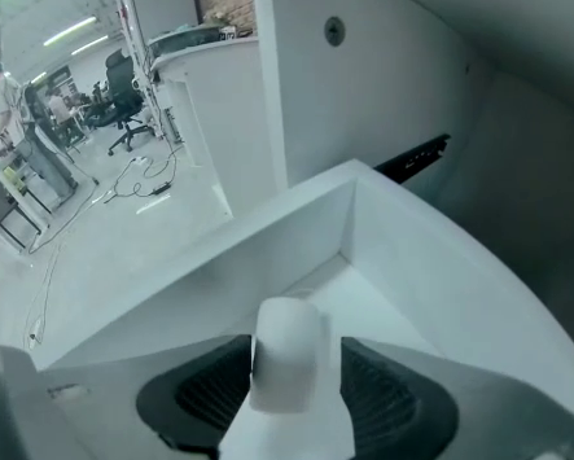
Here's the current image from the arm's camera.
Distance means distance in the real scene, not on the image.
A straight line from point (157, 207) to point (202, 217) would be 39.7 cm long.
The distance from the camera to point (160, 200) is 123.5 cm.
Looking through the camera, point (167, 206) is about 119.0 cm away.
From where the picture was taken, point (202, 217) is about 110.3 cm away.
